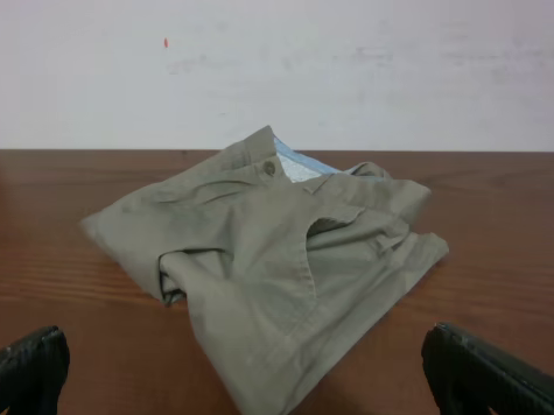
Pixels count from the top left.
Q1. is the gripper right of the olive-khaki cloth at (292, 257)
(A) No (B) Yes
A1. (A)

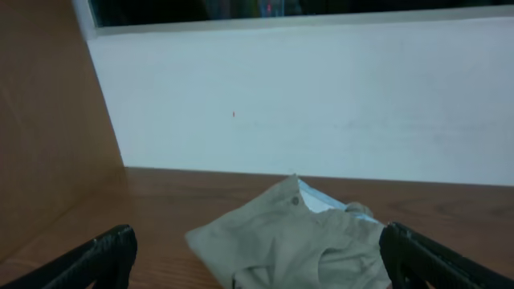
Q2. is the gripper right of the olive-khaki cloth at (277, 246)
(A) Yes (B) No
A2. (B)

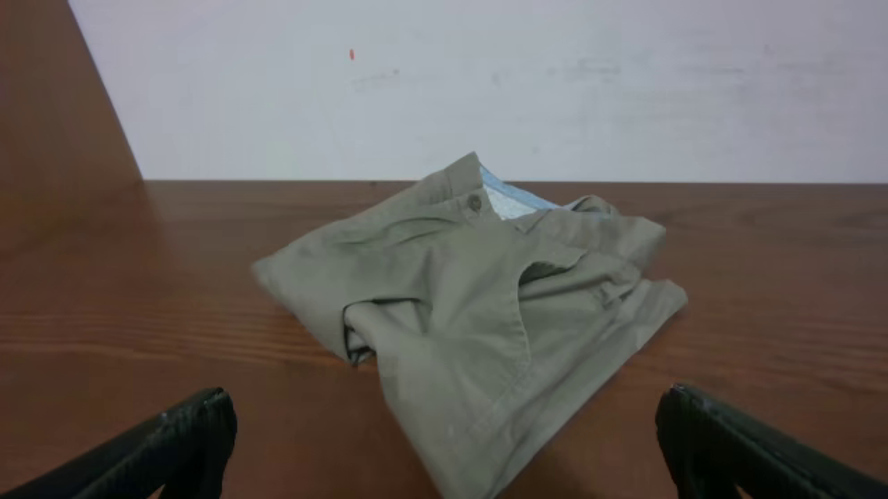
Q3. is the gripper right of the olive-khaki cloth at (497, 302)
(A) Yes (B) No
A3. (B)

